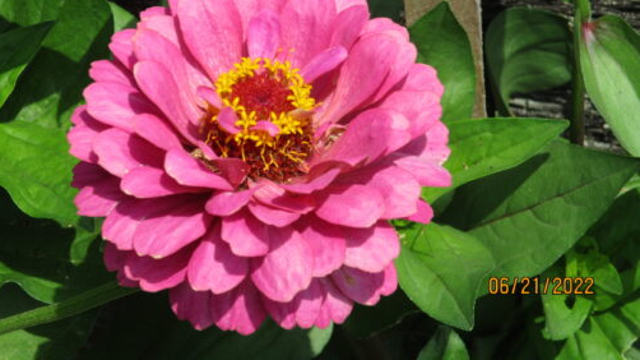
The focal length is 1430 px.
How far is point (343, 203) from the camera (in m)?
0.317
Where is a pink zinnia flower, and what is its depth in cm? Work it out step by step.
Pixel: (258, 151)
Edge pixels: (77, 204), (439, 97)
Size in pixels = sqrt((439 - 77)^2 + (204 - 97)^2) = 377 px
Physical size ≈ 8.8 cm
Depth = focal length * physical size / size in pixels = 1430 * 8.8 / 377 = 33.4 cm
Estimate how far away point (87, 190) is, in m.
0.332
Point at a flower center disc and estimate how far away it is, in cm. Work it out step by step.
Pixel: (264, 118)
Edge pixels: (250, 58), (278, 180)
Size in pixels = sqrt((278 - 250)^2 + (180 - 58)^2) = 125 px
Physical size ≈ 3.1 cm
Depth = focal length * physical size / size in pixels = 1430 * 3.1 / 125 = 35.5 cm
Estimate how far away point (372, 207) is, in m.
0.314
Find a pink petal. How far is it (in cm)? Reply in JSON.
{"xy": [209, 26], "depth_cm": 35.1}
